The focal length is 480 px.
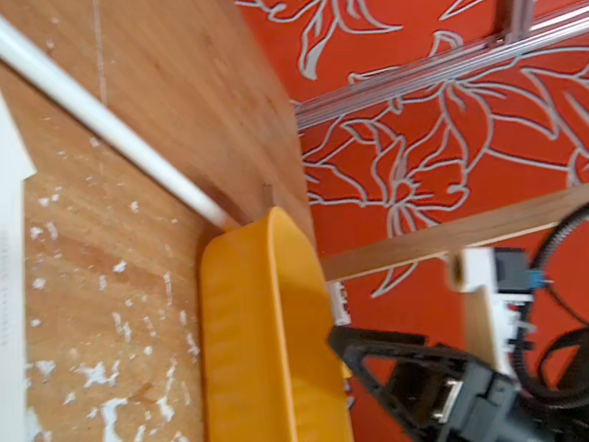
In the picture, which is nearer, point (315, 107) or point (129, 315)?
point (129, 315)

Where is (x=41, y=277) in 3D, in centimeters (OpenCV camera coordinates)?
(-11.6, 2.4, 20.5)

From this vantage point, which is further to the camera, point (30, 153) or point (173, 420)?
point (173, 420)

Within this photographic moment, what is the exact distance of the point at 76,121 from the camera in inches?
10.14

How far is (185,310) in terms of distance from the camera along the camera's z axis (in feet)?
1.079

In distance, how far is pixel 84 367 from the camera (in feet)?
0.717

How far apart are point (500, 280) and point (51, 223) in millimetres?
310

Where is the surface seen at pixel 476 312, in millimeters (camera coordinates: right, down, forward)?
(132, 64, 384)

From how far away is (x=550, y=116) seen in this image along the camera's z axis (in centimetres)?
85.5

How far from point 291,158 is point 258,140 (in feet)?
0.559

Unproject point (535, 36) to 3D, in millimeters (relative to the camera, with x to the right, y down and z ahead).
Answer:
(396, -291, 883)

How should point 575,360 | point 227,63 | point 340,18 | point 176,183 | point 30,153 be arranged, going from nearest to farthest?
point 30,153, point 176,183, point 575,360, point 227,63, point 340,18

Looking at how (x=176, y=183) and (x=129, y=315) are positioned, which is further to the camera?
(x=176, y=183)

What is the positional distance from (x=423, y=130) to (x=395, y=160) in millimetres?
70

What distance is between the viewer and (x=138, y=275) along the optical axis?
11.10 inches

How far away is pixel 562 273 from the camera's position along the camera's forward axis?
77.6 centimetres

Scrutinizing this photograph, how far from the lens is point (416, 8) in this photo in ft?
2.633

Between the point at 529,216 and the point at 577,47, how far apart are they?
53.7cm

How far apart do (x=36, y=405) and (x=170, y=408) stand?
4.25 inches

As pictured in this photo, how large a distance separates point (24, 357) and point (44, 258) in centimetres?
4.4

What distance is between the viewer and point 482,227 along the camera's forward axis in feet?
1.631

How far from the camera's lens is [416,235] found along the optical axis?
514 mm

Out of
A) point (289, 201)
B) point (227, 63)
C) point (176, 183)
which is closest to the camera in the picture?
point (176, 183)
